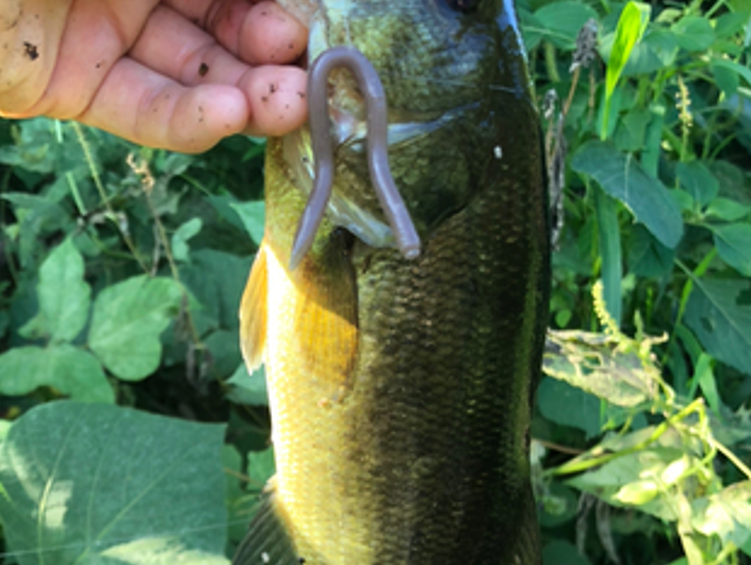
- How far is the fish at [396, 343] from where the picture was taken? Answer in m.
- 0.353 meters
- At what distance from the camera does the soft plastic worm lure at [374, 153] appear? Answer in m.
- 0.329 meters
